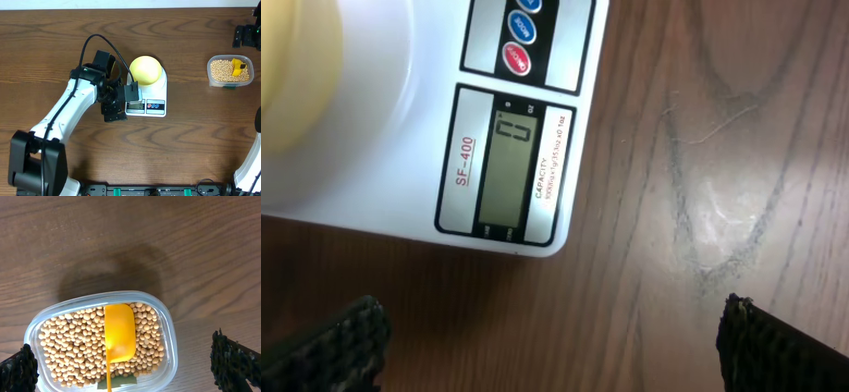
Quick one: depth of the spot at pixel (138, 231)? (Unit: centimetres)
Approximately 23.6 centimetres.
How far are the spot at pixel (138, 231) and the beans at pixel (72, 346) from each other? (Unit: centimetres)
Approximately 16.7 centimetres.
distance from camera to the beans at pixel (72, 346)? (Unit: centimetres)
Approximately 20.1 centimetres.
